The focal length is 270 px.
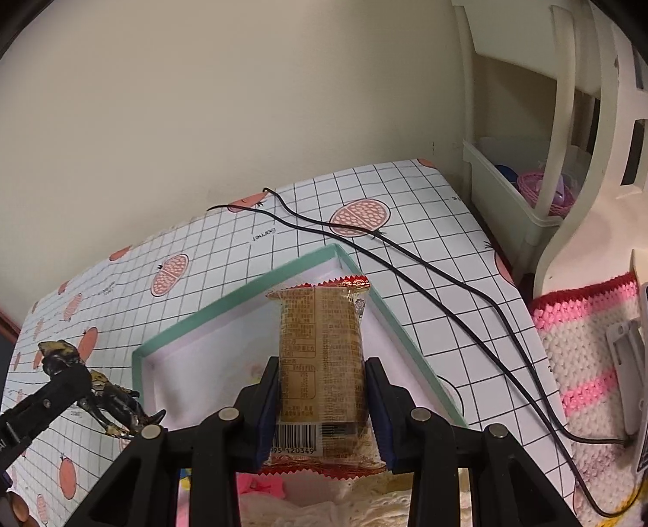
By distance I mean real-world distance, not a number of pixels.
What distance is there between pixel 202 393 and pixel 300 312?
147 mm

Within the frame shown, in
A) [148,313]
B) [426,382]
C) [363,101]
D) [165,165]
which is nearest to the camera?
[426,382]

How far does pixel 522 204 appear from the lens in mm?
240

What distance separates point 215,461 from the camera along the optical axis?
5.0 cm

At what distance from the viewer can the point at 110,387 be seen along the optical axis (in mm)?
116

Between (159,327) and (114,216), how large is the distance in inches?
12.68

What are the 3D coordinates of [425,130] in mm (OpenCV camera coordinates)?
(158, -215, 364)

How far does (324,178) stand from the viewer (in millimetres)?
363

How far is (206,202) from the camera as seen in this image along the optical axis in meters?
0.43

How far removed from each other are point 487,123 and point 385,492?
0.48 meters

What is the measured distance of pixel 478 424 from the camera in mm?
133

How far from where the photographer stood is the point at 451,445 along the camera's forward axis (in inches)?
2.15

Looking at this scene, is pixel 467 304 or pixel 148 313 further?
pixel 148 313

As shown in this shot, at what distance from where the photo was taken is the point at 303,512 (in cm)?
8.2

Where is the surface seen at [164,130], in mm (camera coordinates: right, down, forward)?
(-242, -214, 322)

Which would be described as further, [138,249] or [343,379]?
[138,249]

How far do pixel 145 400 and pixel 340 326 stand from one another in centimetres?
20.8
